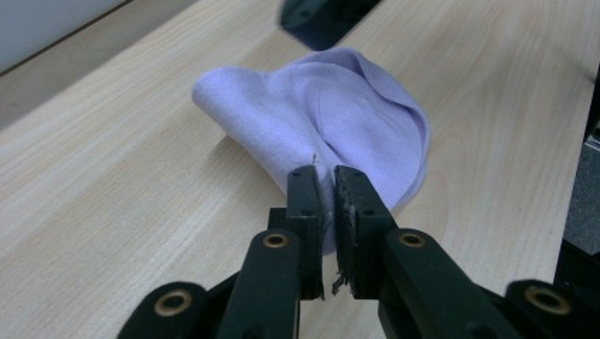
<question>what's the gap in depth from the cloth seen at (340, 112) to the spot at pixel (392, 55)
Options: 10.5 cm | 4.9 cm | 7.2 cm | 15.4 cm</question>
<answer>7.2 cm</answer>
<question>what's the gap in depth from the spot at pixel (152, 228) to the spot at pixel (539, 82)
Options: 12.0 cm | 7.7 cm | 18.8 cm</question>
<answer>7.7 cm</answer>
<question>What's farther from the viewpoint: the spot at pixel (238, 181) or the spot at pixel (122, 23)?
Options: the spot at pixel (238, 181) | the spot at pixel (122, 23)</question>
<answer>the spot at pixel (122, 23)</answer>
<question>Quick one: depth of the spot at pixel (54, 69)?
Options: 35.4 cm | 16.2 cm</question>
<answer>16.2 cm</answer>
